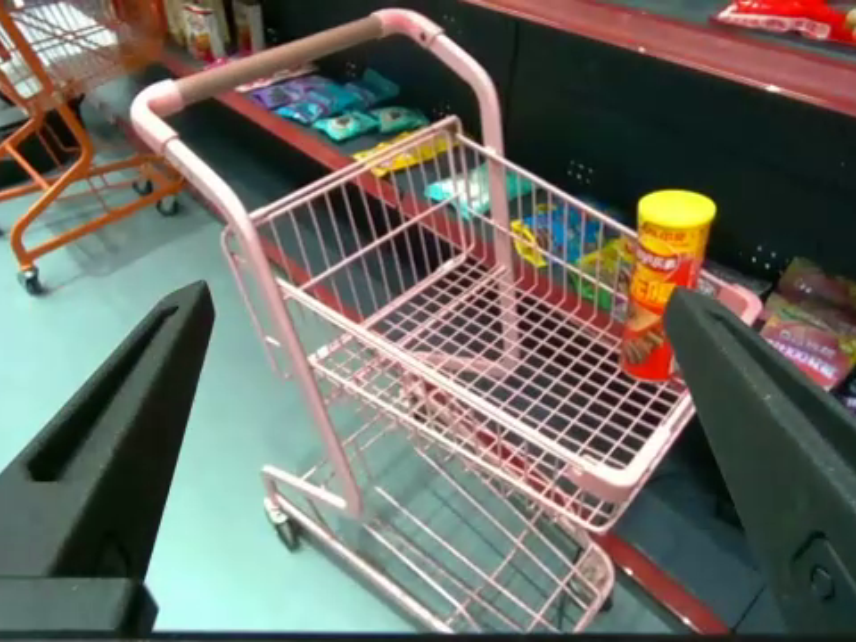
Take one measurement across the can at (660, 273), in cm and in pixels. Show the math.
True size ≈ 20.8 cm
Edge pixels: (634, 377), (681, 192)
Size in pixels = √((681 - 634)² + (377 - 192)²) = 191 px
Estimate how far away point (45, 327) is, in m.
1.639
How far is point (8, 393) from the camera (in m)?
1.472
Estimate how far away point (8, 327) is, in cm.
164.6
